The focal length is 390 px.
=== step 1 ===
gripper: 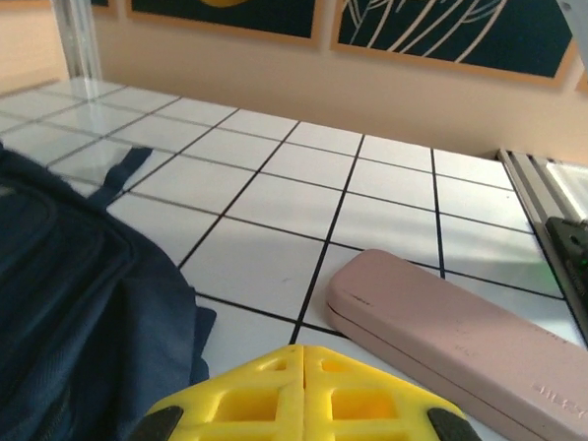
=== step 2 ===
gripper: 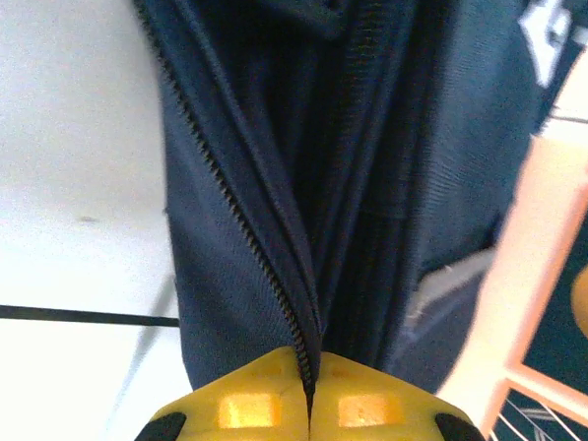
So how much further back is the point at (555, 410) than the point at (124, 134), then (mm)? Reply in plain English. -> It's 471 millimeters deeper.
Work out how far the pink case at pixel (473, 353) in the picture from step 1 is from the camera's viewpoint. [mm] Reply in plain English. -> It's 221 millimeters away.
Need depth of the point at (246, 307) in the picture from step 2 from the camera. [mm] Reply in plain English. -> Maybe 113 millimeters.
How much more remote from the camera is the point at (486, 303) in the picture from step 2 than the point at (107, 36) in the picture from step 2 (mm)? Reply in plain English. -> I'd say 558 millimeters.
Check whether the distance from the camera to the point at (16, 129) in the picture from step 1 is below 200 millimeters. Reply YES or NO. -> NO
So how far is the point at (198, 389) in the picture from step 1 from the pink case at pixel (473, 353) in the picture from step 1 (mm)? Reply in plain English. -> 199 millimeters
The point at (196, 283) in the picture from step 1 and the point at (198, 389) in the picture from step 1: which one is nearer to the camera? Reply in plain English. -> The point at (198, 389) in the picture from step 1 is in front.
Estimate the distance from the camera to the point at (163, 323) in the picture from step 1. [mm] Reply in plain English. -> Around 180 millimeters.
